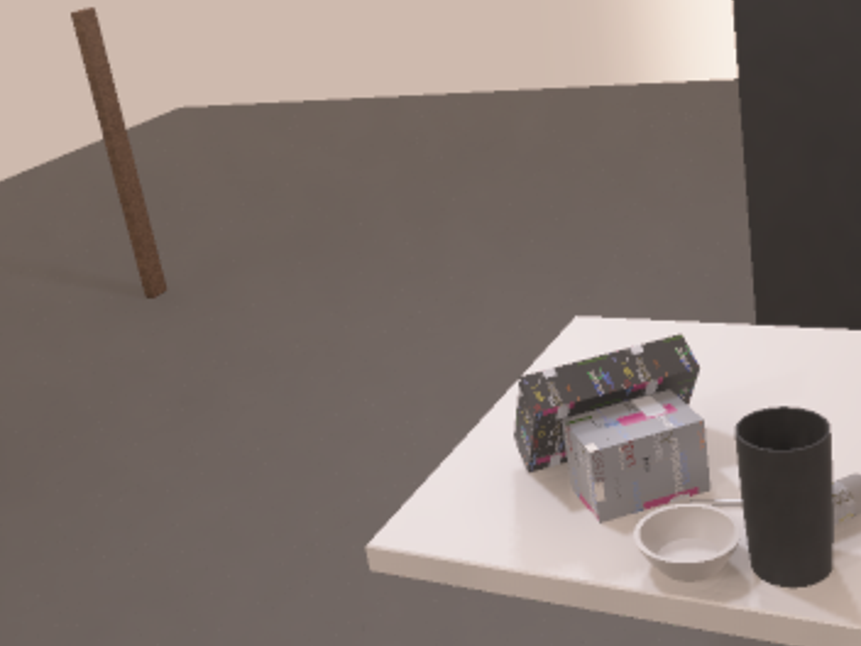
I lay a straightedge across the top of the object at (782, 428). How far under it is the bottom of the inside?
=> 12.2 cm
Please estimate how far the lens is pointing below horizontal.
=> 22°
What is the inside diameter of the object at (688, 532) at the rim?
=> 7.8 cm
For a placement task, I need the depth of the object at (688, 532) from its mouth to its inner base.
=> 2.4 cm
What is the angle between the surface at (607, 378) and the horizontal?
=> 34°
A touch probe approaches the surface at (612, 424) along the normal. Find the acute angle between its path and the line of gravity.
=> 0°
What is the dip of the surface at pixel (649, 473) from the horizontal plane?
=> 90°
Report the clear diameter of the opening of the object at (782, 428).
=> 6.7 cm
